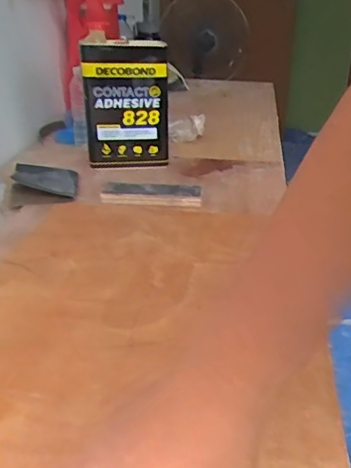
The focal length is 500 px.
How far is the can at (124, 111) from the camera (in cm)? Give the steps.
Edges: (123, 40), (123, 167)
Actual size ≈ 26.5 cm
Apparent size = 167 - 40 = 127 px
Depth = focal length · actual size / apparent size = 500 · 26.5 / 127 = 104.3 cm
